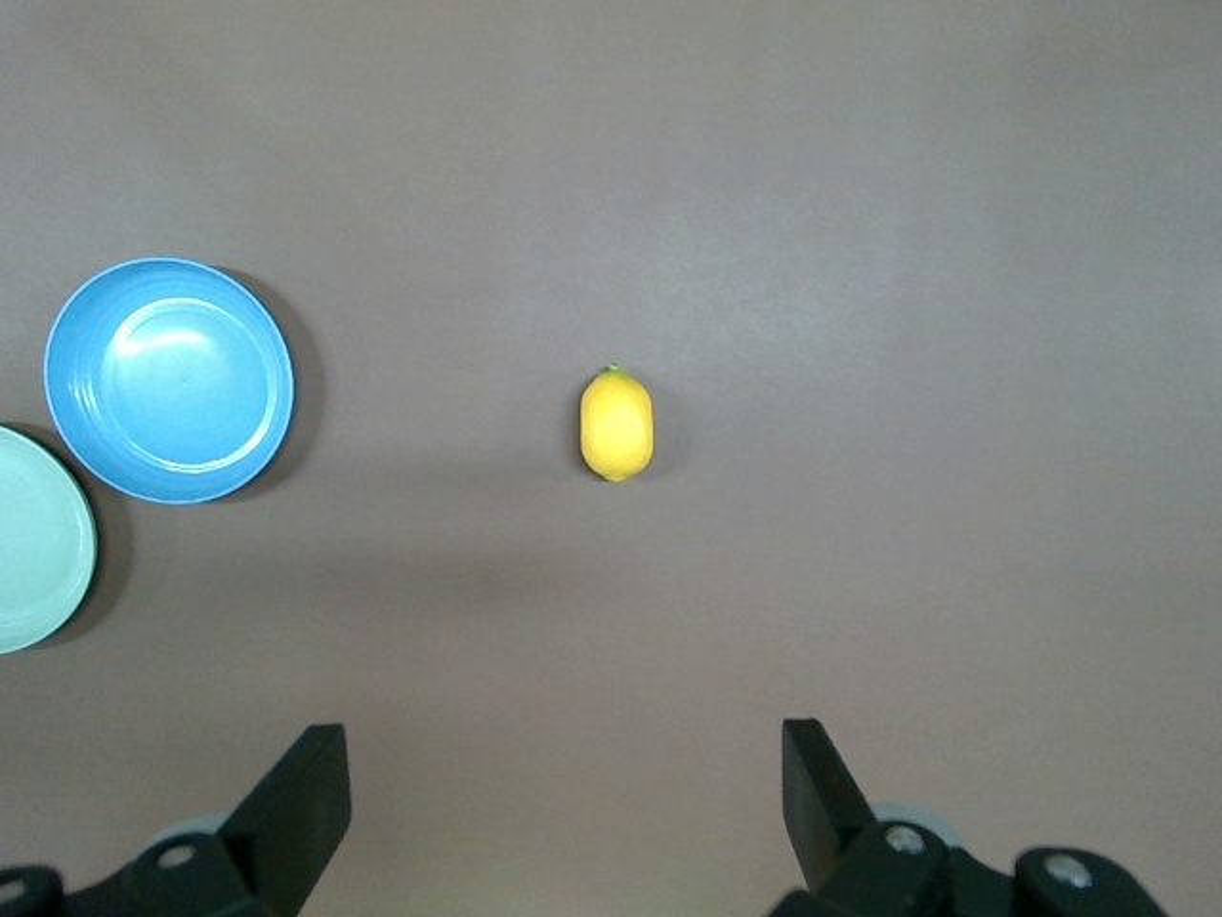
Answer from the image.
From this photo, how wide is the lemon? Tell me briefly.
Just about 5.8 centimetres.

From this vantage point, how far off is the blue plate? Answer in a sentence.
It's 60.4 centimetres away.

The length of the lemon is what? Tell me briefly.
Roughly 9.2 centimetres.

